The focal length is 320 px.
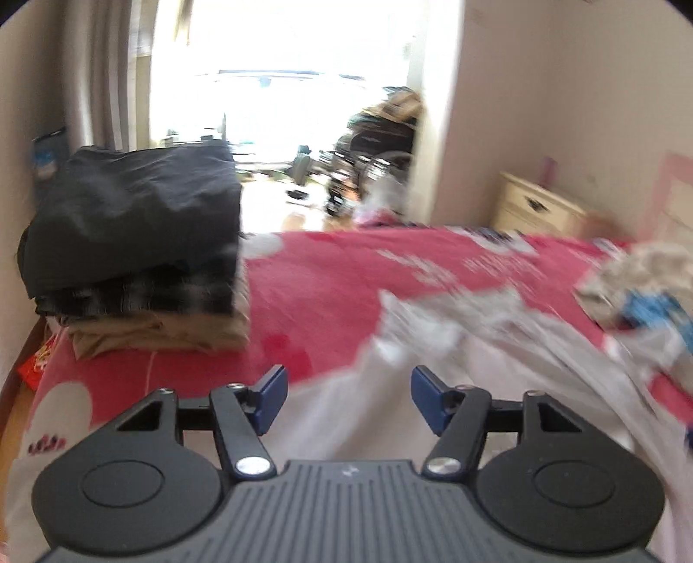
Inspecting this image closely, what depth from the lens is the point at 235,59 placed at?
2342mm

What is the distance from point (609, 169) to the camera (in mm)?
1262

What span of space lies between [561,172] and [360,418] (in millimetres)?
2040

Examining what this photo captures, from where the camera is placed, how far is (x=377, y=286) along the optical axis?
48.9cm

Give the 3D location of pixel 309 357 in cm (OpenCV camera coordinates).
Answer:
(-4.4, 6.7, 35.1)

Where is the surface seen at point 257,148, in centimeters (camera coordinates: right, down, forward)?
(-89.0, -144.1, 283.0)

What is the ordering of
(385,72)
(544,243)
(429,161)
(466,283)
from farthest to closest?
(385,72) > (429,161) > (544,243) > (466,283)

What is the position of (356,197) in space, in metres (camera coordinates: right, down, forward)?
(0.055, -0.694, 2.191)

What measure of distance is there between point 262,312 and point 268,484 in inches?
14.25

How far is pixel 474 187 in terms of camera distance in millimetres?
1677

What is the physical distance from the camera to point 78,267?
0.241 m

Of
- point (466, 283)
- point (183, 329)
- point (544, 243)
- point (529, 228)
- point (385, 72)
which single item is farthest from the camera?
point (385, 72)

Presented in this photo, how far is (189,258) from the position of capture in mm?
289

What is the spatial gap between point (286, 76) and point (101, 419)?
10.517 feet

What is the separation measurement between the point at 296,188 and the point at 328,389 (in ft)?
7.287

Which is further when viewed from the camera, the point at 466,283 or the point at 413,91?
the point at 413,91

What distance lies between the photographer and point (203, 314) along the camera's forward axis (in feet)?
1.009

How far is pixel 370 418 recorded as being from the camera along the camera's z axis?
0.909 feet

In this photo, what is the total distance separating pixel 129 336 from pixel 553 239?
1.048 meters

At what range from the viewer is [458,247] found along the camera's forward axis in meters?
0.655

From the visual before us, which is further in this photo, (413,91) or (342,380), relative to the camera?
(413,91)

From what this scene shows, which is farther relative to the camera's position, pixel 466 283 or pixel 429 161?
pixel 429 161

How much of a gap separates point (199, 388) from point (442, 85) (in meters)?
1.847
